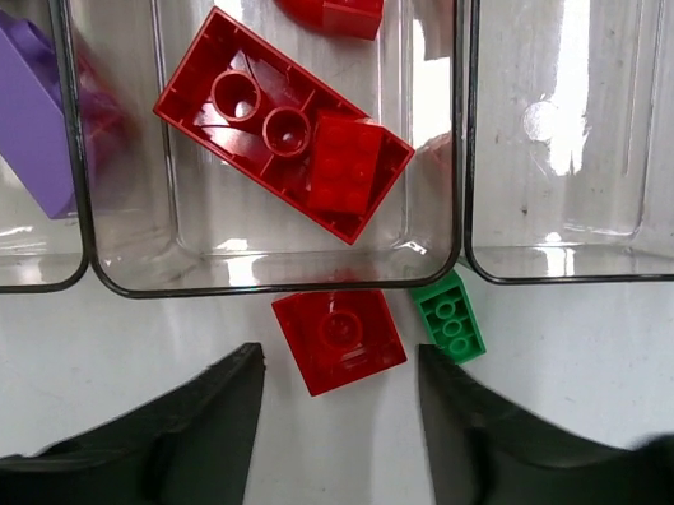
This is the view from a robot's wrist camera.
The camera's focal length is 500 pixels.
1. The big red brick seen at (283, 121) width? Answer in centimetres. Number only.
3.1
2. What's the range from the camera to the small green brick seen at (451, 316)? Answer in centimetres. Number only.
15.8
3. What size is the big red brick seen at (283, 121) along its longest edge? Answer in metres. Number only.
0.063
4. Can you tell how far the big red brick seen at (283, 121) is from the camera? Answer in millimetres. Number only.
135
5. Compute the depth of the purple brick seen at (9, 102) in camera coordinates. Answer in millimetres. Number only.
120
